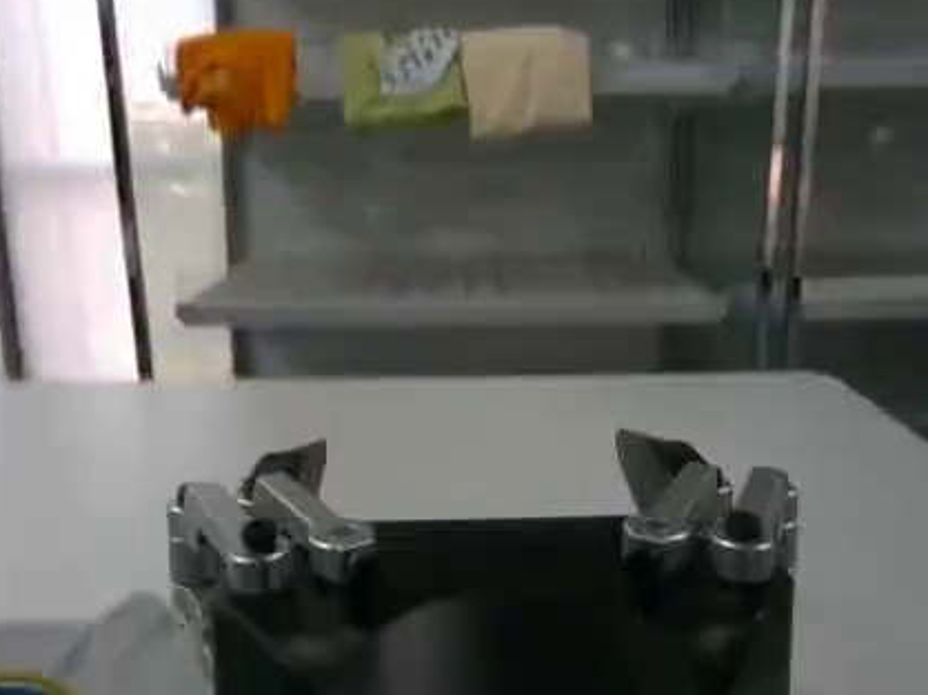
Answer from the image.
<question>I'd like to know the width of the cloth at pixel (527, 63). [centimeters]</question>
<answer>That'd be about 18.7 cm.</answer>
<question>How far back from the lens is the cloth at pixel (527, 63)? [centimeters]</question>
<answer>That's 112.3 cm.</answer>
